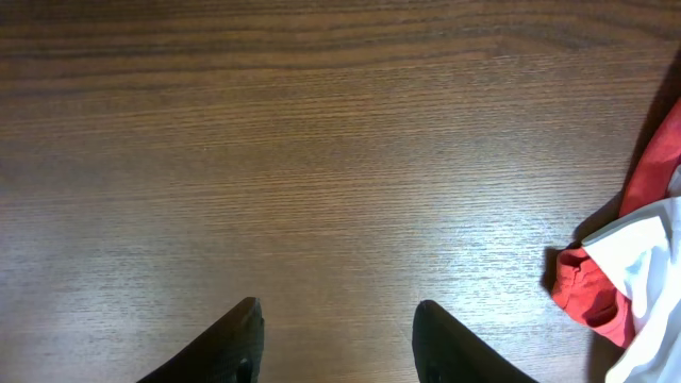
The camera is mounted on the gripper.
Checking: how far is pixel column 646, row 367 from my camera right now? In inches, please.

about 9.5in

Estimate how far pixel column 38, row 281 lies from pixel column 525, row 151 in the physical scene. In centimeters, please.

about 34.8cm

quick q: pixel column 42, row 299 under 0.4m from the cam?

yes

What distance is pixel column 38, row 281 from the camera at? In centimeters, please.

about 24.9cm

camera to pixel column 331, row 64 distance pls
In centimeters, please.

about 19.8cm

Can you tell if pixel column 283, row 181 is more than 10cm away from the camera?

yes

